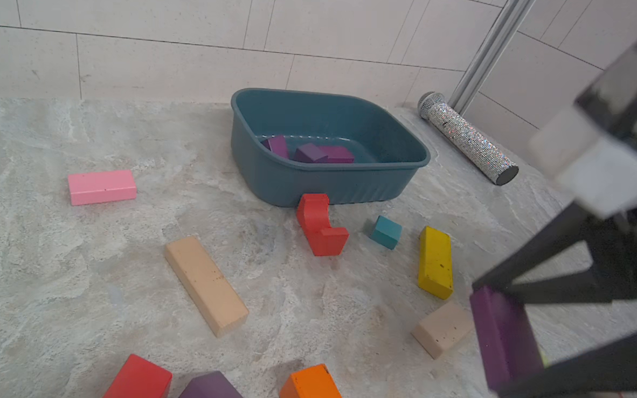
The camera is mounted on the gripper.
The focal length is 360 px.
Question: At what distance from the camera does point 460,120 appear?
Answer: 71.2 centimetres

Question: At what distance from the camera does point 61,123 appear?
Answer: 38.4 centimetres

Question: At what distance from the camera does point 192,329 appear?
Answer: 26.2 centimetres

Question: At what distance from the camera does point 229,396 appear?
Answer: 22.5 centimetres

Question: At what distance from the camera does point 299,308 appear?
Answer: 31.3 centimetres

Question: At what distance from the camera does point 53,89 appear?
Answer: 42.5 centimetres

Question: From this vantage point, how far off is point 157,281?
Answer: 28.0 centimetres

